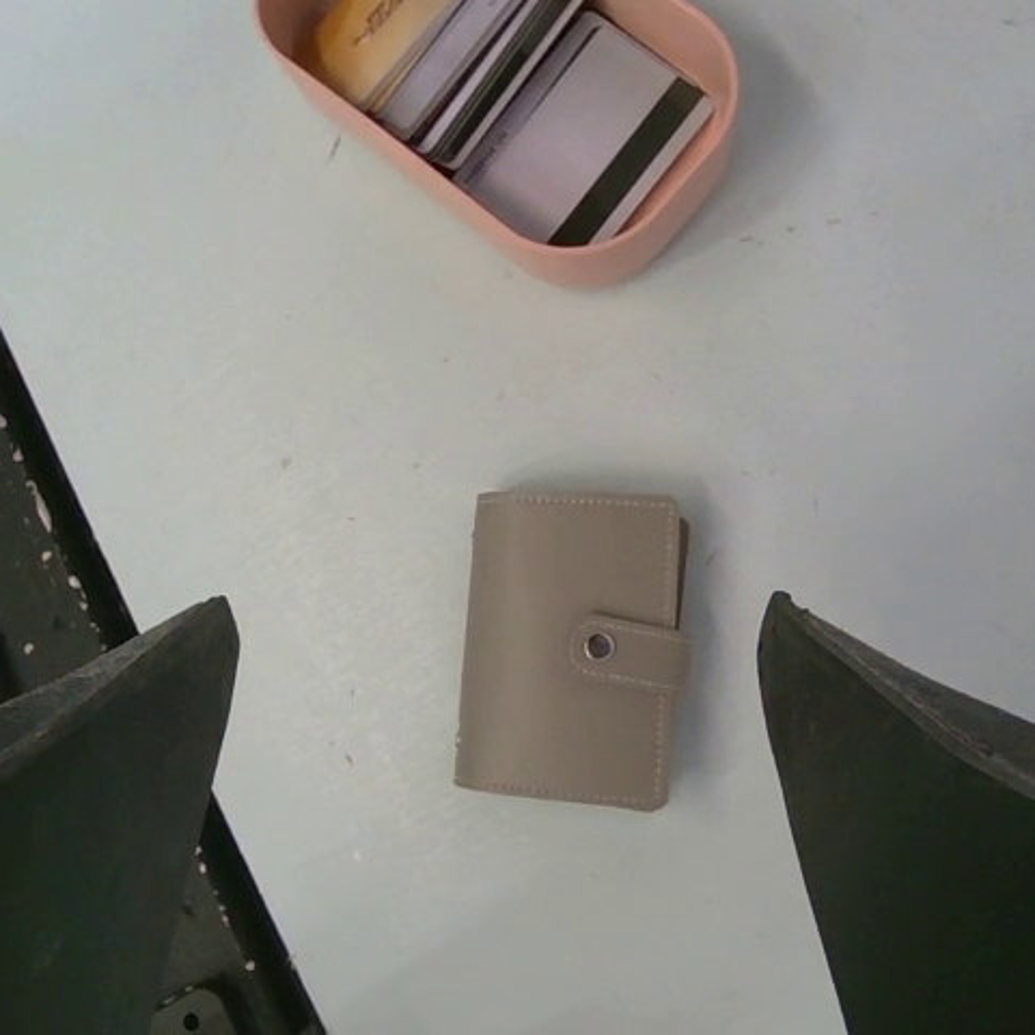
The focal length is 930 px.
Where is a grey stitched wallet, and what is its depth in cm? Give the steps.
Pixel: (574, 641)
Endpoints: (565, 799), (589, 496)
Apparent size = √((589 - 565)² + (799 - 496)²) = 304 px
Real size ≈ 10.2 cm
Depth = focal length × real size / apparent size = 930 × 10.2 / 304 = 31.2 cm
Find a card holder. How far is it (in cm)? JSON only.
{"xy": [645, 236], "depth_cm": 31.9}
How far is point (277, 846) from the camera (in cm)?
35.1
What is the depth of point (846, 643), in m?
0.122
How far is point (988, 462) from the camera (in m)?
0.318
